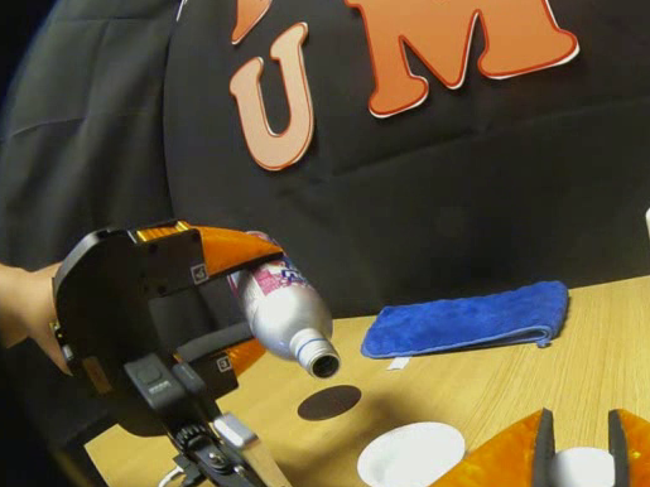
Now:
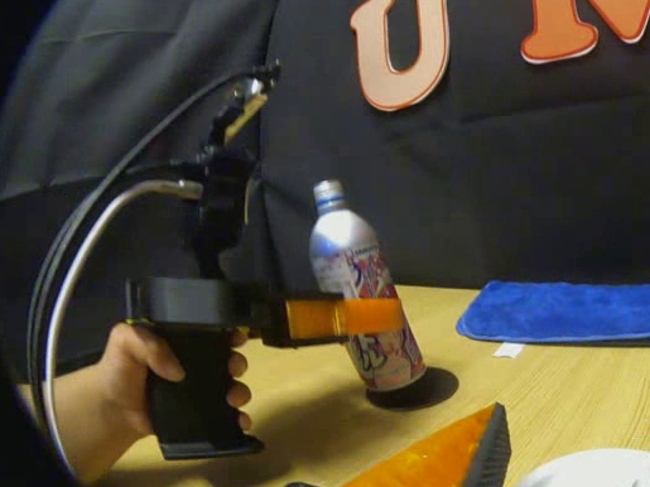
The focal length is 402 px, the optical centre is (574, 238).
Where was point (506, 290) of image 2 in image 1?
[397, 313]
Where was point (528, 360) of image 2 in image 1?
[411, 369]
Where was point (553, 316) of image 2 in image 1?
[429, 330]
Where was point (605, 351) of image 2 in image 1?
[468, 354]
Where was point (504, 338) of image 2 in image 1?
[394, 354]
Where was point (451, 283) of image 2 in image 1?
[354, 312]
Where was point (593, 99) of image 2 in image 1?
[432, 141]
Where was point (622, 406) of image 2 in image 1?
[471, 397]
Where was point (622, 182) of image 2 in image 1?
[469, 209]
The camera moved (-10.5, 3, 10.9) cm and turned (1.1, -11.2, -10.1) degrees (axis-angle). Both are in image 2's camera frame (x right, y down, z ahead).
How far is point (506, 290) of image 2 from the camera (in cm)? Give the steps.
In image 1: (397, 313)
Lens distortion: too large to triangulate
Estimated depth: about 60.7 cm
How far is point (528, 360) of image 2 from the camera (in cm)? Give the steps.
In image 1: (411, 369)
Lens distortion: too large to triangulate
Estimated depth: about 40.9 cm
